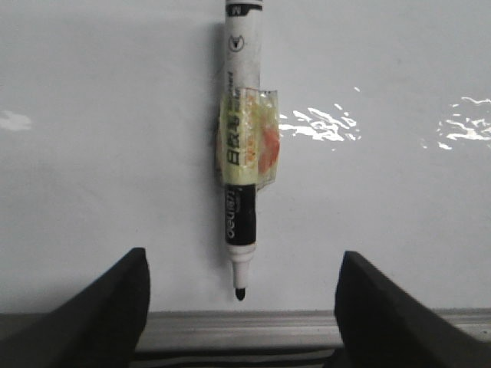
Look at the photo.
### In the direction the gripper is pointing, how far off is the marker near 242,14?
0.063 metres

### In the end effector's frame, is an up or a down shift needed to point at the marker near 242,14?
up

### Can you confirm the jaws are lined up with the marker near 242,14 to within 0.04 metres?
no

